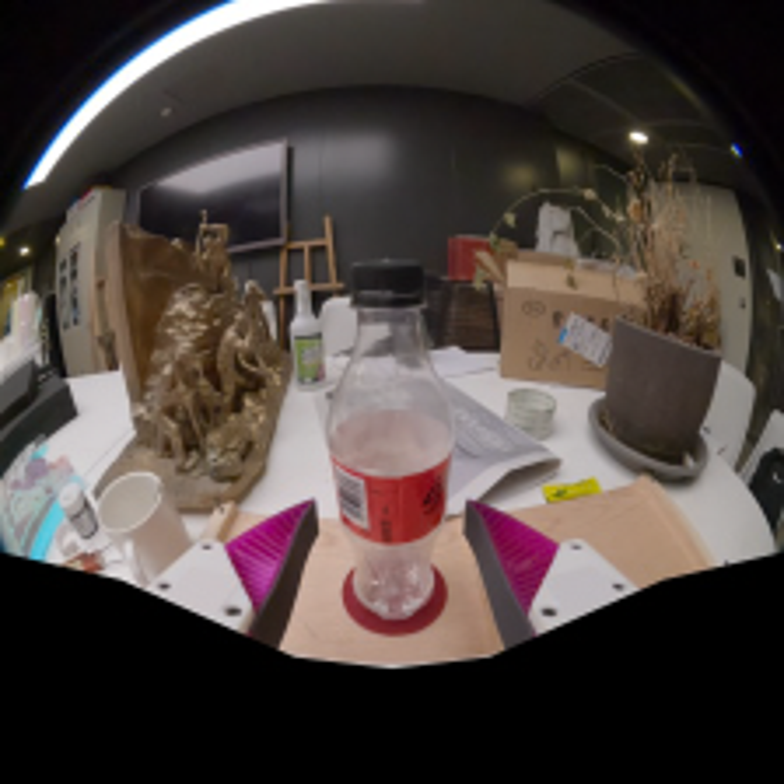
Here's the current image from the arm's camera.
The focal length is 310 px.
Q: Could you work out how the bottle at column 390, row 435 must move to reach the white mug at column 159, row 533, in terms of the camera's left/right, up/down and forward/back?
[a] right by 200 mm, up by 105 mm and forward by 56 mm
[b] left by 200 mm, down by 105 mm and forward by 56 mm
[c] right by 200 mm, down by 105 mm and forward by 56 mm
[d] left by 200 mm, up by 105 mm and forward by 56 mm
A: [b] left by 200 mm, down by 105 mm and forward by 56 mm
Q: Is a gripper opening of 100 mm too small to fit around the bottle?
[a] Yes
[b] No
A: [b] No
